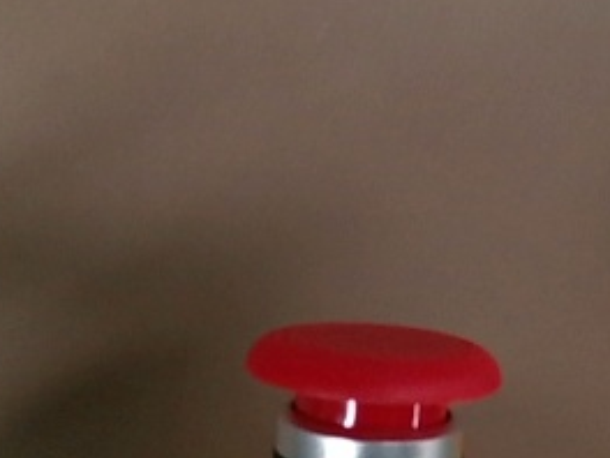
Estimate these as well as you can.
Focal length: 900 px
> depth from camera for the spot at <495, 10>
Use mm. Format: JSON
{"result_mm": 366}
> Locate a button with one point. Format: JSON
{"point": [370, 362]}
